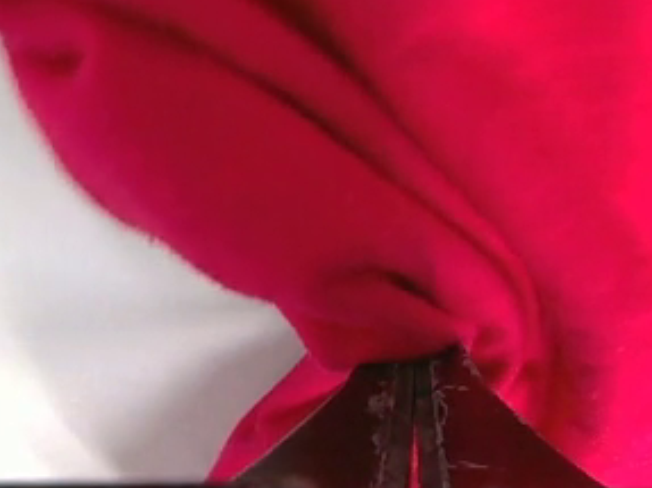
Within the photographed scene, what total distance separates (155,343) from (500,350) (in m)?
0.061

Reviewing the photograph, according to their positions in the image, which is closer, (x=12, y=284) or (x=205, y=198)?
(x=205, y=198)

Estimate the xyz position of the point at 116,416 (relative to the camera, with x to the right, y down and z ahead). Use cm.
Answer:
(-3.9, 3.3, 17.5)

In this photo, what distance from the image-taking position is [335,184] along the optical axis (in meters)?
0.123

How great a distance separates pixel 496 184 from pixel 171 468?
0.322 feet

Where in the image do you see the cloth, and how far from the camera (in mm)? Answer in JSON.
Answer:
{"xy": [600, 82], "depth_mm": 116}

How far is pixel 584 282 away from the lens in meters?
0.135

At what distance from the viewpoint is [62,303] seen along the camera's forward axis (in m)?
0.155

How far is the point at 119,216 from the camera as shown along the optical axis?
0.134m

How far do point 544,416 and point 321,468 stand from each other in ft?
0.280

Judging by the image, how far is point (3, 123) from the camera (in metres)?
0.130

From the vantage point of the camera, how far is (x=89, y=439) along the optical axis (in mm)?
180

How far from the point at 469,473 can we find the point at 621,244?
6.3cm

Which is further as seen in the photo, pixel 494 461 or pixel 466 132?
pixel 466 132

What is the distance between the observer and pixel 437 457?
86 millimetres

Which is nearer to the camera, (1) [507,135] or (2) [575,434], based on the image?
(1) [507,135]

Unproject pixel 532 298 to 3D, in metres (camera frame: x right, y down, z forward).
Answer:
(0.033, 0.009, 0.138)

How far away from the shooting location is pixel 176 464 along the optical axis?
183mm
